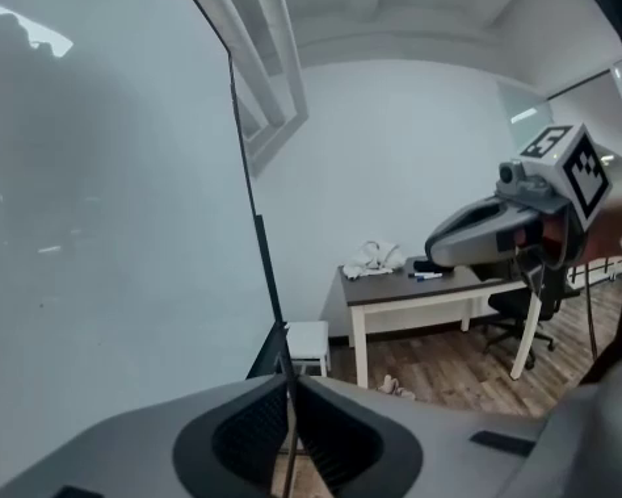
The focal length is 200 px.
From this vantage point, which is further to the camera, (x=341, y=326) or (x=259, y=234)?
(x=341, y=326)

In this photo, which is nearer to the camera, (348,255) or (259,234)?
(259,234)

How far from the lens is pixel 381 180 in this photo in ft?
5.142

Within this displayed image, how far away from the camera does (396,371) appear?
1.279 metres

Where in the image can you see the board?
(63, 208)

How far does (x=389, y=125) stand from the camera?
151.1 cm

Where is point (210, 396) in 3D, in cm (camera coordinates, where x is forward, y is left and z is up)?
(6.6, 4.4, -6.5)

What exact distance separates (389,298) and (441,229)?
0.755 metres

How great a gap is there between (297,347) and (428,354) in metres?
1.156

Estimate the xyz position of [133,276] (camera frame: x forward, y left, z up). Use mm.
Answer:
(143, 166, -20)

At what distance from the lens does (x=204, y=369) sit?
0.207 metres

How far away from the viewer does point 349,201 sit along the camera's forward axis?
1605 millimetres

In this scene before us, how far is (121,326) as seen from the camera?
0.382ft

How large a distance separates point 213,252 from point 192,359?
0.169 meters

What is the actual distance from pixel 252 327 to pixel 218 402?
0.362m

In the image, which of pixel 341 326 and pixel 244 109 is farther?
pixel 341 326

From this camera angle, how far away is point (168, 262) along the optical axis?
19.6 centimetres

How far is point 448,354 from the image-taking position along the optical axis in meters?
1.349
